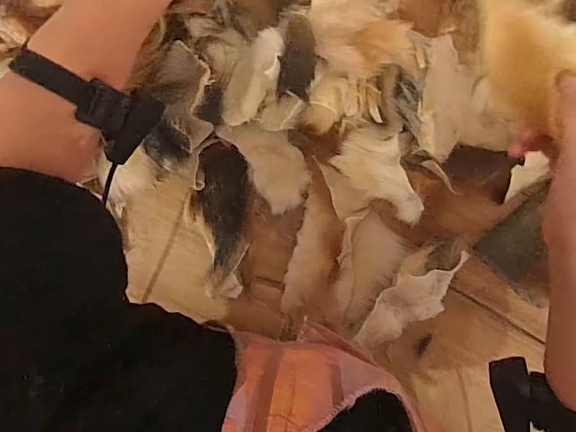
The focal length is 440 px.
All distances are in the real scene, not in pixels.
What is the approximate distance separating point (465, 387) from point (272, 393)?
0.290 metres

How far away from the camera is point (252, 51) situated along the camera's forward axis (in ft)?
1.389

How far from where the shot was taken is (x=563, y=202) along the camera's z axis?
0.305 m

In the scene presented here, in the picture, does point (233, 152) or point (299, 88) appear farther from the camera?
point (233, 152)

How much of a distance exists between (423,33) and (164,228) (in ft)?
1.146

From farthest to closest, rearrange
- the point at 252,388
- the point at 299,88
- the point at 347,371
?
the point at 299,88, the point at 347,371, the point at 252,388

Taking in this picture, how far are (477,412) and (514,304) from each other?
129 mm

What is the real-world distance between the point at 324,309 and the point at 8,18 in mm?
441

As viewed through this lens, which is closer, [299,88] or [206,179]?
[299,88]

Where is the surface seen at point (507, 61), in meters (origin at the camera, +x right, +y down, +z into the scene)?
(0.155, -0.109, 0.313)

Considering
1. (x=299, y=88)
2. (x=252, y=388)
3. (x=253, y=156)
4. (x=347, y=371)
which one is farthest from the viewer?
(x=253, y=156)

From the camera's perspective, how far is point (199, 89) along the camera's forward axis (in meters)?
0.428

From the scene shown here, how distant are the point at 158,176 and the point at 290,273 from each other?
18.5 centimetres

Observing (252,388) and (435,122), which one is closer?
(252,388)

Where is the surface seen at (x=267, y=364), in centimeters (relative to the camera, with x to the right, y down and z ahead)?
(-1.6, 11.5, 34.4)

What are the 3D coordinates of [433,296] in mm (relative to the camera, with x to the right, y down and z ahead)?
(154, 85, 469)

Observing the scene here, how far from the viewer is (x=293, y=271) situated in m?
0.487

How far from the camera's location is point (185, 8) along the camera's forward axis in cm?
44.9

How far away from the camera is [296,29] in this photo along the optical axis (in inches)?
16.38

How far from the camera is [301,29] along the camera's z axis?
1.366 feet

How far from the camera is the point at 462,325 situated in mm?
495

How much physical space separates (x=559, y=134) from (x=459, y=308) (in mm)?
249

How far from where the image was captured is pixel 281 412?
297mm
